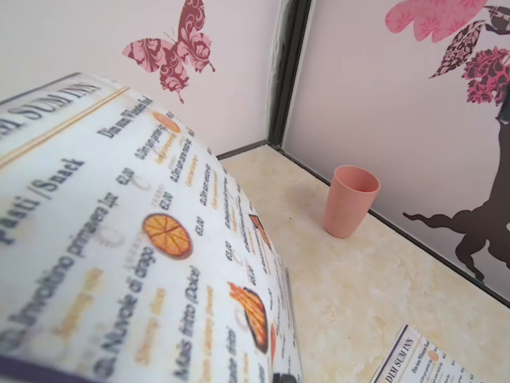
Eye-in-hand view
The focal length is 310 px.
Please work out how wide the pink cup is. I need it in cm. -> I'd put it at 6.9 cm.
Let me know the length of the pink cup. I need it in cm. -> close to 11.9 cm
How far into the scene is the pink cup, counting from the camera, in cm? -> Somewhere near 54.7 cm.
